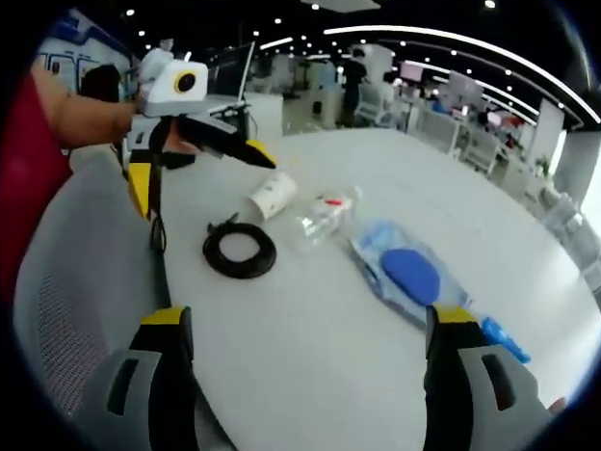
Point column 411, row 214 and the table near column 312, row 321: which one is nearer to the camera?
Answer: The table near column 312, row 321.
Camera distance of point column 161, row 283?
Answer: 24.7 cm.
Which of these two is further from the camera: point column 181, row 106, point column 344, row 207?
Answer: Point column 344, row 207.
What's the camera depth reading for point column 416, row 224?
Answer: 37.6 cm.
Estimate depth: point column 177, row 92.
Answer: 15.4 cm.
Estimate the distance that separates the table near column 312, row 321 and point column 416, row 224.
Answer: 29.5 cm.
Find the distance between point column 161, row 283 and point column 181, row 106.
Answer: 24.4 cm.
I'd like the distance from the camera to point column 189, row 204.
Answer: 39.1 cm.
